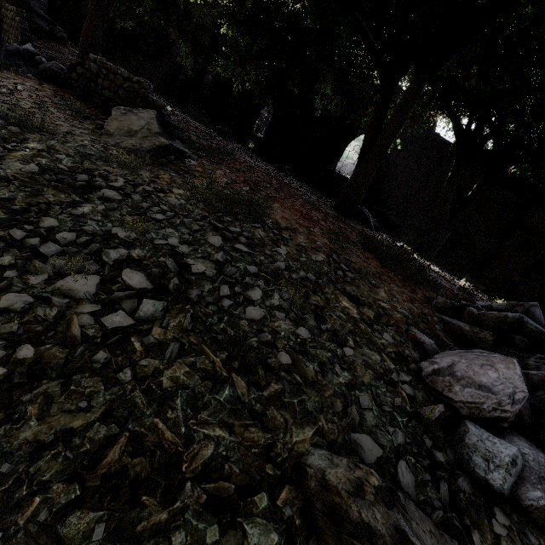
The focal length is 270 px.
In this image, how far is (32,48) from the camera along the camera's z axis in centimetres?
681

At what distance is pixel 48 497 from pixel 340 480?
1438mm

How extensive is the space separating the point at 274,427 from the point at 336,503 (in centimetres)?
54

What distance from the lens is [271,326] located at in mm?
2604

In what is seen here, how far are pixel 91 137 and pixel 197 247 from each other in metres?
3.23

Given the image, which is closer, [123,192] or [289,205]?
[123,192]

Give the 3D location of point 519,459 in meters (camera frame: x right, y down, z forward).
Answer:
(1.87, 1.41, 2.06)

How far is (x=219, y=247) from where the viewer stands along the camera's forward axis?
10.9ft

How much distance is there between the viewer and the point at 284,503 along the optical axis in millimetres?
1530

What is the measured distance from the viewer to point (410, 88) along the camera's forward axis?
236 inches

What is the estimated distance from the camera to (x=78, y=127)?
466cm

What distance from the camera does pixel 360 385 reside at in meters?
2.45

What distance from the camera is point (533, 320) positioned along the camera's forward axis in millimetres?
4215

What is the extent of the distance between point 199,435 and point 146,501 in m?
0.38

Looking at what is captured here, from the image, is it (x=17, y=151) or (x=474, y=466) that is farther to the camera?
(x=17, y=151)

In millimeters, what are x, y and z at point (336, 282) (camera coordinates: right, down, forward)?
(888, 135, 3764)

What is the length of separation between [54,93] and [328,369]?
25.3 feet

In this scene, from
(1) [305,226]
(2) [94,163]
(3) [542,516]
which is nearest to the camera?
(3) [542,516]

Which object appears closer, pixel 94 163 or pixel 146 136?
pixel 94 163

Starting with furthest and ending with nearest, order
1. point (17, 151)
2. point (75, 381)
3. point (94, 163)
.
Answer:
point (94, 163) → point (17, 151) → point (75, 381)

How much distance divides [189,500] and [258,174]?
5.99 m

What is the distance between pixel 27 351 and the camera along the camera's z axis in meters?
1.62

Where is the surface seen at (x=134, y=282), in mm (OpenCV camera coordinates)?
(-1188, 84, 2340)
